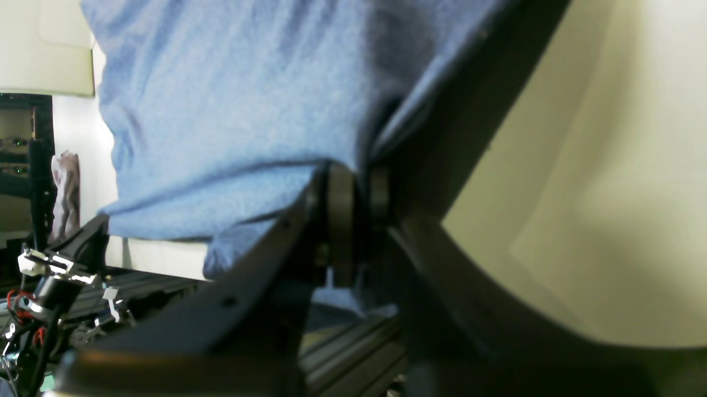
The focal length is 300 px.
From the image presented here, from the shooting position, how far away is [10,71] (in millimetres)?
535

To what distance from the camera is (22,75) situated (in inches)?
21.45

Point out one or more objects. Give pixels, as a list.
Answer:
- fabric (232, 111)
